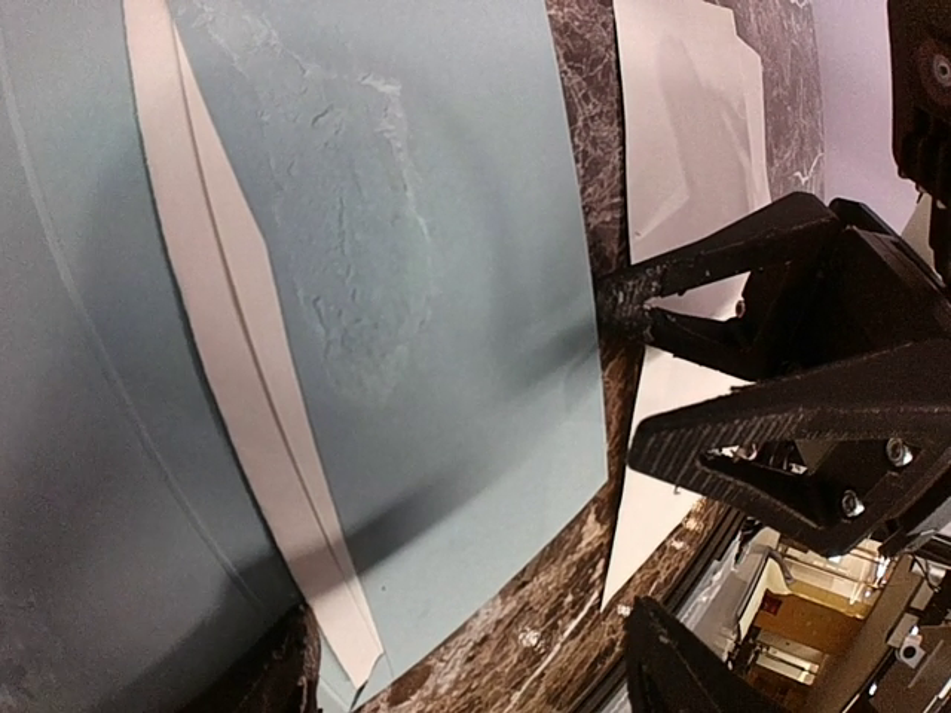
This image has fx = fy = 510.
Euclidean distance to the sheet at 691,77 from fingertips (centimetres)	19.9
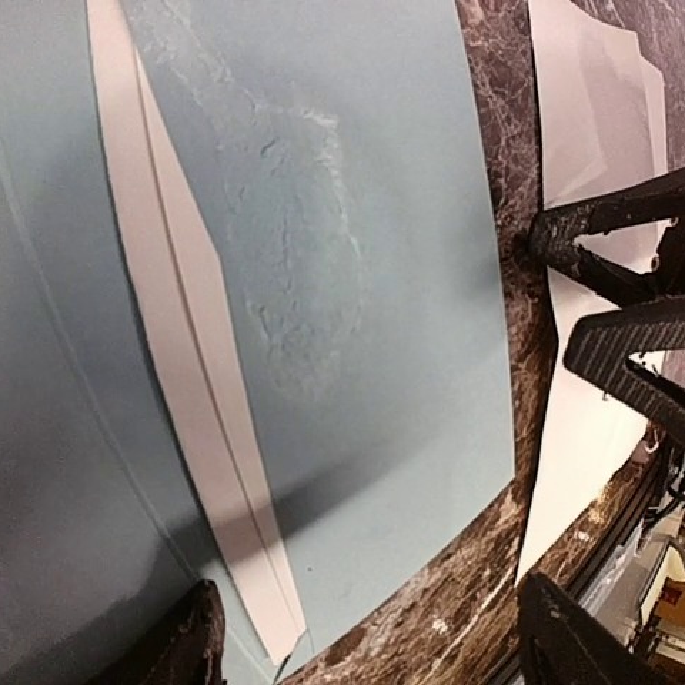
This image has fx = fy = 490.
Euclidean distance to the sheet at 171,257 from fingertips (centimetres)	7.8
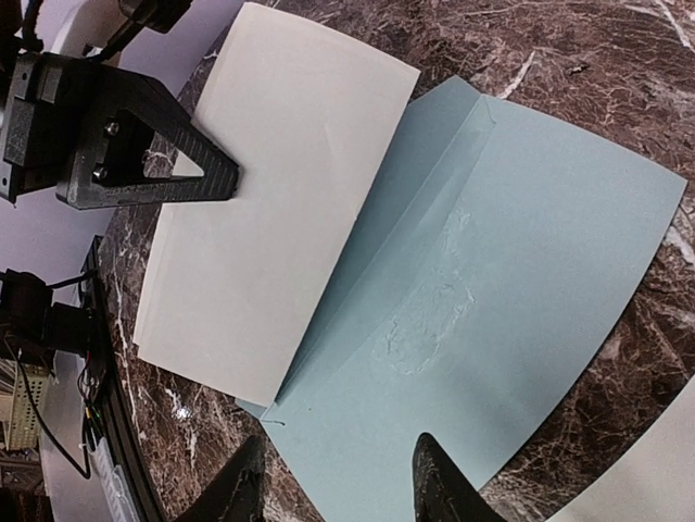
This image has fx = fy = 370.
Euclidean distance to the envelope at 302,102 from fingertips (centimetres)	13.3
